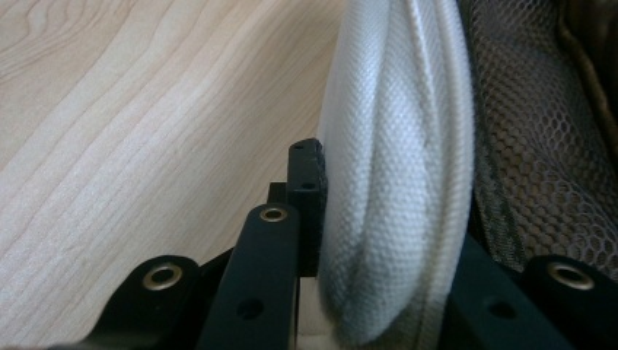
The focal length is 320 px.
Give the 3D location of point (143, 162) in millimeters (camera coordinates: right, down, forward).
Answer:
(-74, -5, 142)

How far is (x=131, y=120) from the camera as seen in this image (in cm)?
14.8

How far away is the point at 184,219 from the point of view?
13.7 cm

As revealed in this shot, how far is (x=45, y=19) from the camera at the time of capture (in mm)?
156

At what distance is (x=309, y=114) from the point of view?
0.597 feet

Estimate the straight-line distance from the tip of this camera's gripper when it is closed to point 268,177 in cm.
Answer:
5.5

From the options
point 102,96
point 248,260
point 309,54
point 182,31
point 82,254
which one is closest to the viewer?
point 248,260

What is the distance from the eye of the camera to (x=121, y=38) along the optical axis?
16.5 centimetres

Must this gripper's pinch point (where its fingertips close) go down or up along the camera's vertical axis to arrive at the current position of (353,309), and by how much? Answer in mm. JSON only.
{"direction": "down", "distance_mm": 24}

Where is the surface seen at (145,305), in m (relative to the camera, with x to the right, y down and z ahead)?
(-0.028, 0.023, 0.055)

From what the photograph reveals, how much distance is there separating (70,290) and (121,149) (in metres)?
0.06

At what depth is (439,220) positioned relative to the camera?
0.213 feet

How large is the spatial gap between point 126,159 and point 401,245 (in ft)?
0.42

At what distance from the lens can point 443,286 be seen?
2.39 inches

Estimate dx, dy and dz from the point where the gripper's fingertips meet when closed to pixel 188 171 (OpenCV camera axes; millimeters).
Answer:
(-66, -8, 34)

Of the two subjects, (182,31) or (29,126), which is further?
(182,31)

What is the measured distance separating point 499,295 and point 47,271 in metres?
0.14

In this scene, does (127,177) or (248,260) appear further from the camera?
(127,177)

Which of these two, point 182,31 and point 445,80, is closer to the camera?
point 445,80

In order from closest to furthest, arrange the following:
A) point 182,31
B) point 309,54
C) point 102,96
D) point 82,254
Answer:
1. point 82,254
2. point 102,96
3. point 182,31
4. point 309,54

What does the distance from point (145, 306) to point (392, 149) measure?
0.185ft

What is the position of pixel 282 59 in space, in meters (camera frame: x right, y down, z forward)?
(-0.016, -0.071, 0.193)

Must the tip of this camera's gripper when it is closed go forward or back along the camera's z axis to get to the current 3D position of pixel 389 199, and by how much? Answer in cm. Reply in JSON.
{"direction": "back", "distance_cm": 4.6}

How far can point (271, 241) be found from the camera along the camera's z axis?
0.07 m

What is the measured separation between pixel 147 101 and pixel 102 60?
0.105ft

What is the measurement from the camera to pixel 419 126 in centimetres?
6.9

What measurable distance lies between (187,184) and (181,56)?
2.99 inches
